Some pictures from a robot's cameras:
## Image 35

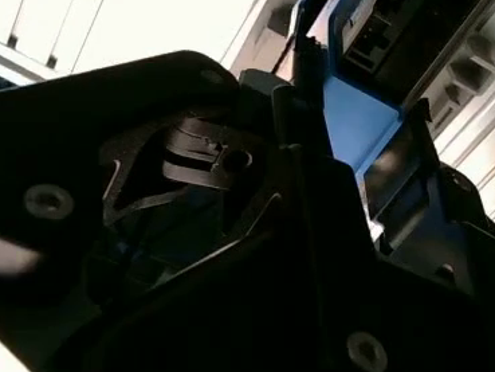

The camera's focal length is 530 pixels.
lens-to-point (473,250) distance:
9.3cm
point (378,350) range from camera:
6.8cm
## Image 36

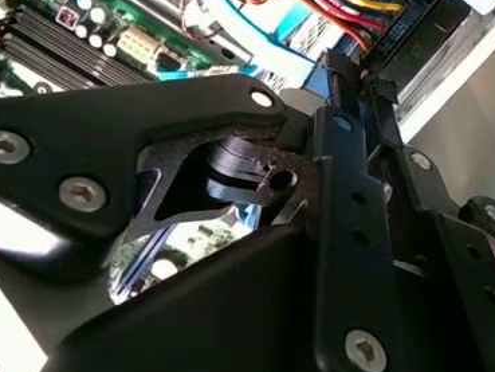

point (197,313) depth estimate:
7.0cm
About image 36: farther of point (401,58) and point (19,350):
point (401,58)
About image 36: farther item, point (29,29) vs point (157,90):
point (29,29)
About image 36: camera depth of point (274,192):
11.5cm
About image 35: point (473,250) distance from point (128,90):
6.7cm
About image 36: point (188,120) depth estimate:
9.7cm
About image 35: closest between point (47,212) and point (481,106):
point (47,212)
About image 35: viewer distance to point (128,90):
9.4cm
